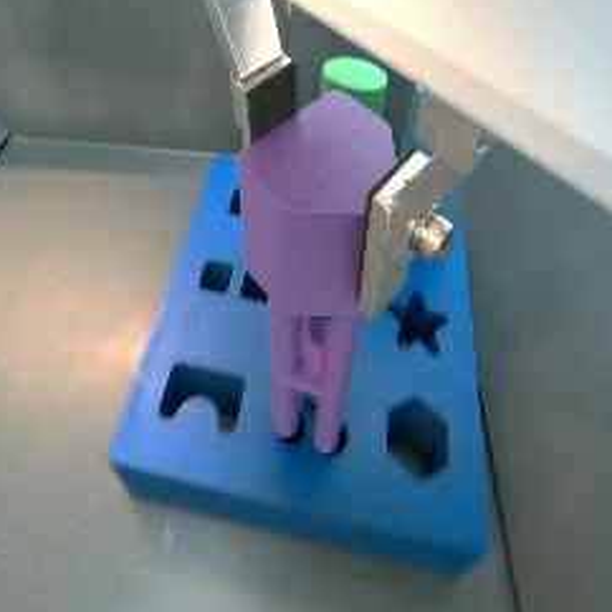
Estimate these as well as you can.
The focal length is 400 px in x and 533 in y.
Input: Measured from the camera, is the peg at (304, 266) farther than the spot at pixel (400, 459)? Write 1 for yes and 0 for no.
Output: 0
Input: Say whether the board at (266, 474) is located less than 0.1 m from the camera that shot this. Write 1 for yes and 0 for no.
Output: 0
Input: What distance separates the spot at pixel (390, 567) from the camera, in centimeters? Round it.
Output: 26 cm.
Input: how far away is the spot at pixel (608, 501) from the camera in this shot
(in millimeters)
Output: 234 mm.
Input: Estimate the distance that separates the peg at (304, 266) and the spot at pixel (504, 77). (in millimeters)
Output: 82 mm.
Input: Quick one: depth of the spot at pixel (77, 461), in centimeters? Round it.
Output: 28 cm.
